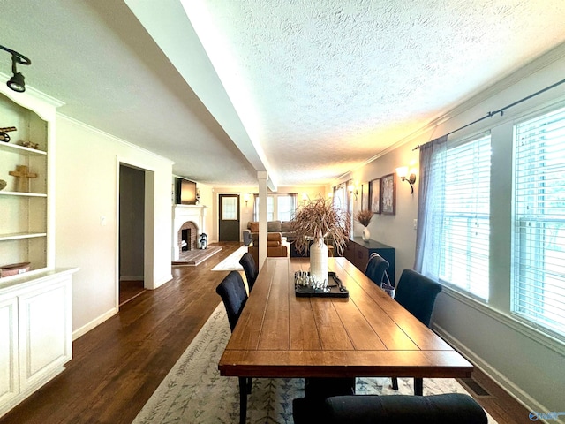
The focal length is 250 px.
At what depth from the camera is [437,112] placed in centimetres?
271

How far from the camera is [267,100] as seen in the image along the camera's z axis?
2.33 meters

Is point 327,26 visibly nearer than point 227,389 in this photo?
Yes

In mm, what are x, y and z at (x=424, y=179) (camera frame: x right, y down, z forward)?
(1679, -382, 2967)

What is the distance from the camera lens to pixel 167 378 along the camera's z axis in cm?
212

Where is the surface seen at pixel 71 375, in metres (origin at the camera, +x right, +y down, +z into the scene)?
(-1.84, 1.42, 2.18)

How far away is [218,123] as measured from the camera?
266cm

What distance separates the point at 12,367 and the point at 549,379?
368cm

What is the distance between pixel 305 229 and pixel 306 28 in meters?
1.33

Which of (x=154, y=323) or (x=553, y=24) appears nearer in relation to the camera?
(x=553, y=24)

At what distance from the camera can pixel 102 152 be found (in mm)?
3240

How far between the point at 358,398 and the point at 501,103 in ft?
8.33

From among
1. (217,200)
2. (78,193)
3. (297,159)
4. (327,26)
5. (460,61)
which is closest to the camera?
(327,26)

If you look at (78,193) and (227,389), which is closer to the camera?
(227,389)

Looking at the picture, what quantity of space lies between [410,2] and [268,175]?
15.1 feet

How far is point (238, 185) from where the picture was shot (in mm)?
9930

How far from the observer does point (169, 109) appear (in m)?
2.42

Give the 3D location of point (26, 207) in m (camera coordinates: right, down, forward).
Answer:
(-2.27, -0.04, 2.23)

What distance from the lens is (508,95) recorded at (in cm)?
201

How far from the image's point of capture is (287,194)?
1092cm

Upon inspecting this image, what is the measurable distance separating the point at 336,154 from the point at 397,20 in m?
3.34

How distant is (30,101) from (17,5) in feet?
3.66

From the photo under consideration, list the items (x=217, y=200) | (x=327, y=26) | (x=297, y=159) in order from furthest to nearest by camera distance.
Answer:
(x=217, y=200), (x=297, y=159), (x=327, y=26)
